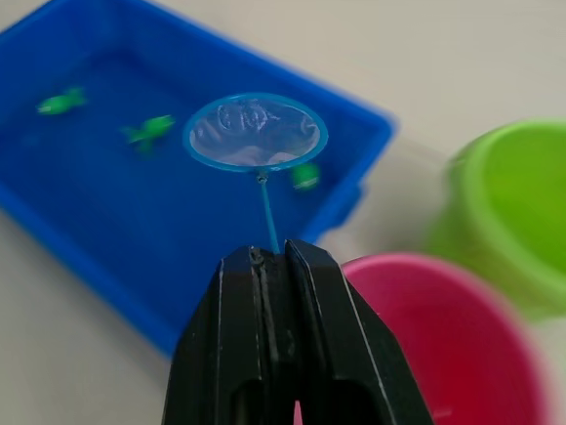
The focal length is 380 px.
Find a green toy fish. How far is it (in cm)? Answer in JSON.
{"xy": [154, 128], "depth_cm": 31.2}
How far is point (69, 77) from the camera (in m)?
0.35
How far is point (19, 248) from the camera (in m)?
0.28
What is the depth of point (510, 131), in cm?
20.5
